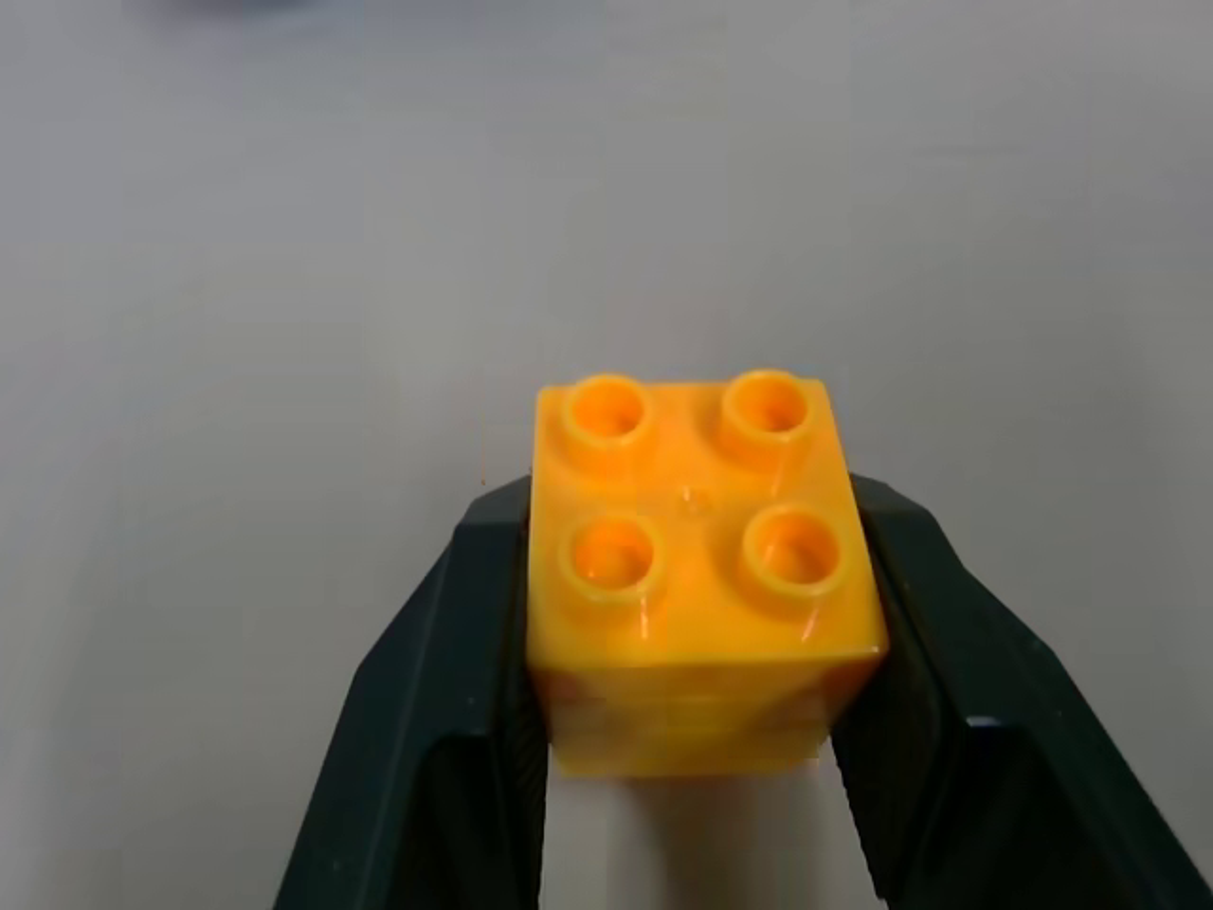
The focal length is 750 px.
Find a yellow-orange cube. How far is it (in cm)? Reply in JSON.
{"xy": [706, 624], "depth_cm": 6.7}
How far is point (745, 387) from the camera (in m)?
0.077
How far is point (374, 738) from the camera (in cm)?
5.7
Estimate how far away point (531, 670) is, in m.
0.066
